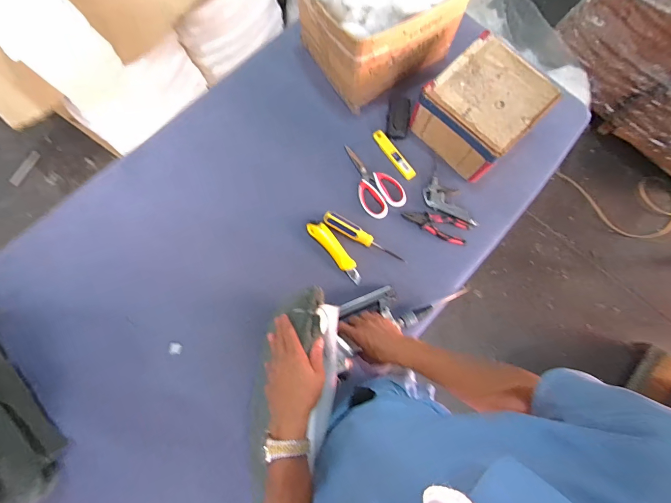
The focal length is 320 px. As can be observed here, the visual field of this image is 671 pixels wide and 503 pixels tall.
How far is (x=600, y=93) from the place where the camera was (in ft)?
4.769

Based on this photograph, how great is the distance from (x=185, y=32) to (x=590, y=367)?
6.823 ft

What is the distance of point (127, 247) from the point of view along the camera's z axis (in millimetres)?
712

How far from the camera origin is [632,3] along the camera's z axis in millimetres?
1130

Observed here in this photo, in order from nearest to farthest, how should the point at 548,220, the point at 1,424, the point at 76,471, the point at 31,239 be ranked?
the point at 1,424, the point at 76,471, the point at 31,239, the point at 548,220

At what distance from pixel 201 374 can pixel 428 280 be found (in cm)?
53.6

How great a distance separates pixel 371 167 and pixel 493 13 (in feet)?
4.928

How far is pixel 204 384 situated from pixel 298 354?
0.345 m

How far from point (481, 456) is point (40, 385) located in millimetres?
791

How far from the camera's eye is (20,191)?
152.3cm

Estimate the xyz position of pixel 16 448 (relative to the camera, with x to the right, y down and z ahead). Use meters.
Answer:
(-0.518, 0.321, 0.522)

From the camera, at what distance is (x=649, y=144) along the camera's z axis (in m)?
1.405

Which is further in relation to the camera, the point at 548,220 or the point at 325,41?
the point at 548,220

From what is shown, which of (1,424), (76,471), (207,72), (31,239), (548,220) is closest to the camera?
(1,424)

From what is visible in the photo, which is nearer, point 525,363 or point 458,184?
point 458,184

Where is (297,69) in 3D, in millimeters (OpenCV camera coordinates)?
(-98, -471, 828)

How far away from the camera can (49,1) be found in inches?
34.99

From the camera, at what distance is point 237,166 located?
0.781m

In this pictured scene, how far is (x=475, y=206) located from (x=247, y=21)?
122.3 cm

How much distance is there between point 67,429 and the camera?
0.614m

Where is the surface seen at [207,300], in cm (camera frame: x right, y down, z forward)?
(-28.9, 11.0, 72.5)

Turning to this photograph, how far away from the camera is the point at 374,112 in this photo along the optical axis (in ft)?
2.594
